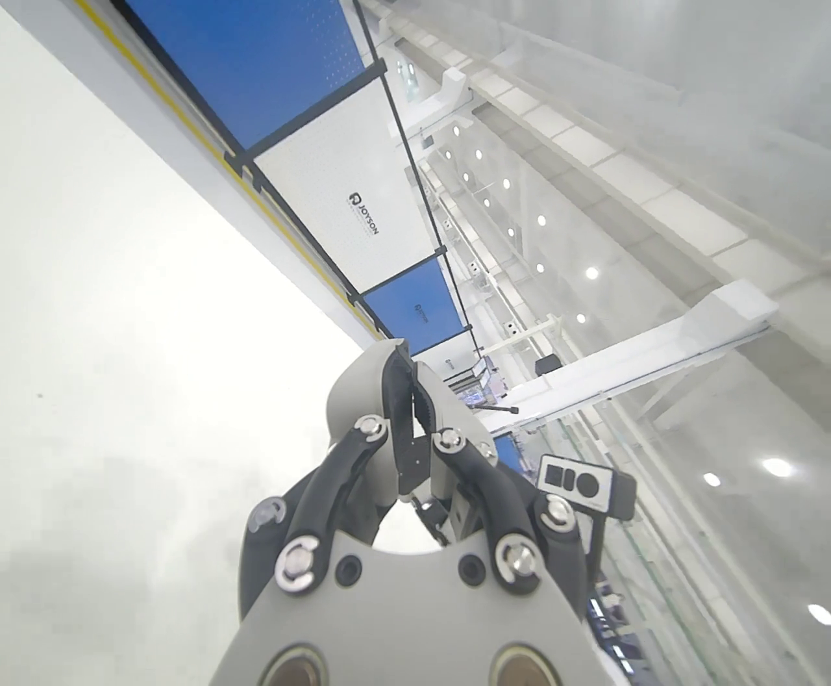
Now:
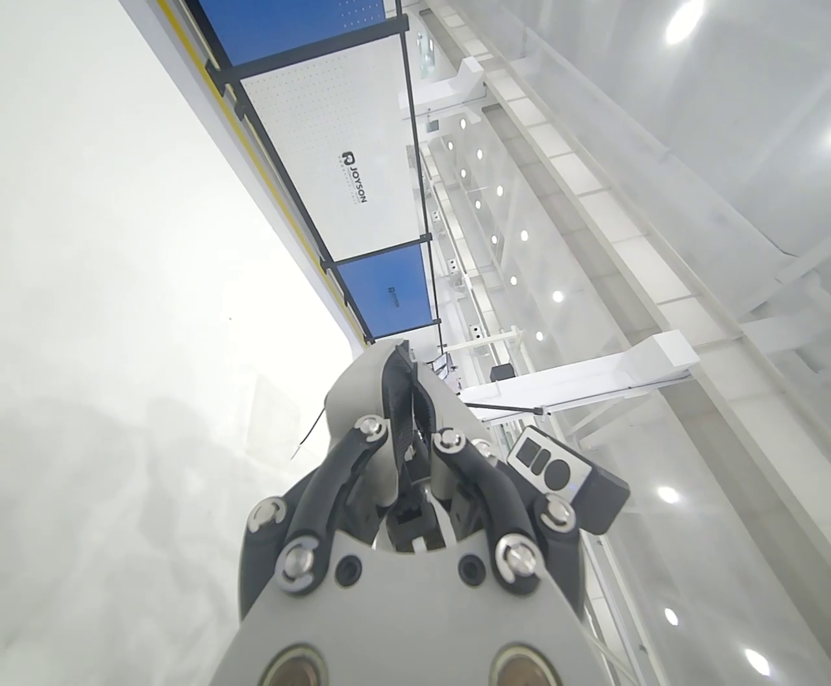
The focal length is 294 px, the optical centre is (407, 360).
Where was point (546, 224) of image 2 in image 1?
[565, 203]
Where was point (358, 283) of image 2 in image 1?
[385, 308]
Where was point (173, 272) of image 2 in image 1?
[235, 362]
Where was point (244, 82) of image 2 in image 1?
[256, 160]
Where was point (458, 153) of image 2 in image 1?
[457, 160]
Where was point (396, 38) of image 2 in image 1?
[377, 80]
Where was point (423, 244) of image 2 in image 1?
[439, 257]
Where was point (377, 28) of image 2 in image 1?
[359, 78]
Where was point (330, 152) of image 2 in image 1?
[339, 198]
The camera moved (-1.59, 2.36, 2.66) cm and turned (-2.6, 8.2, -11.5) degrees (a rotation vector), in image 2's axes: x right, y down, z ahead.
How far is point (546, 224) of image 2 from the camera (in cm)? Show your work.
Same point in image 1: (565, 203)
Lens distortion: small
With the camera's turn undone = (565, 203) rotated by (2.6, -8.2, 11.5) degrees = (545, 227)
Disparity in y = 227 - 224 = 3 px, too small to triangulate
Estimated depth ≈ 418.7 cm
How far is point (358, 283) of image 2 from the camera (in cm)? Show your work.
Same point in image 1: (385, 308)
Lens distortion: small
With the camera's turn undone = (385, 308) rotated by (2.6, -8.2, 11.5) degrees = (354, 285)
Disparity in x = 354 - 358 = -4 px, too small to triangulate
Estimated depth ≈ 305.3 cm
